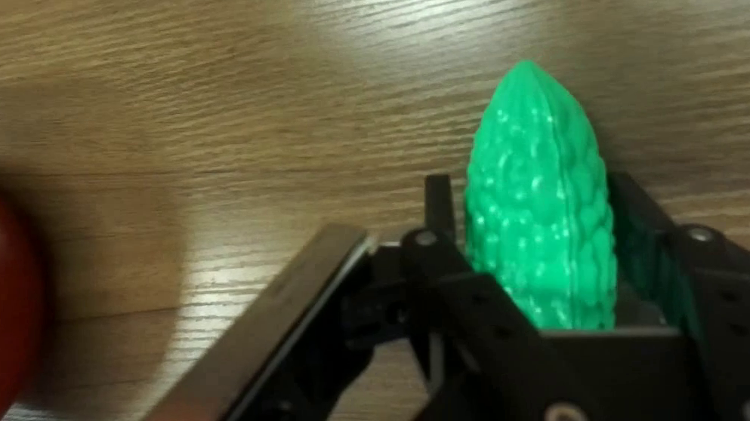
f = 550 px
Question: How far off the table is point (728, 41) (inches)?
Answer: 0.0 in

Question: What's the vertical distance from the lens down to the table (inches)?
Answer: 7.1 in

